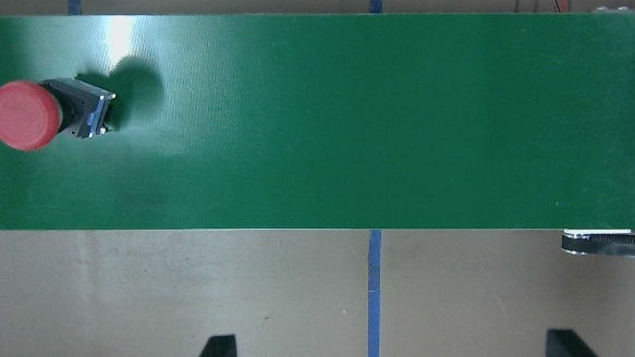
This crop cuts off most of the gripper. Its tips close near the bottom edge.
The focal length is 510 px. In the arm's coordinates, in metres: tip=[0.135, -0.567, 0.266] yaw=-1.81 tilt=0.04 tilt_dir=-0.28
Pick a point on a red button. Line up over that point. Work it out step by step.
Red button: pixel (29, 111)
Spot straight below the gripper: (368, 223)
Offset right in the picture ≈ -0.200 m
Offset up in the picture ≈ 0.081 m
Picture right, in the arm's axes = (cos(yaw), sin(yaw)) = (cos(-1.81), sin(-1.81)) = (-0.237, -0.972)
Picture up, in the arm's axes = (-sin(yaw), cos(yaw)) = (0.972, -0.237)
Move = offset right × picture right + offset up × picture up = -0.200 × (-0.237, -0.972) + 0.081 × (0.972, -0.237) = (0.126, 0.175) m
Goal = tip + move = (0.135, -0.567) + (0.126, 0.175) = (0.261, -0.392) m
Distance to move = √(0.126² + 0.175²) = 0.216 m
Already lined up (within 0.02 m)? 0.216 ≥ 0.02, so no
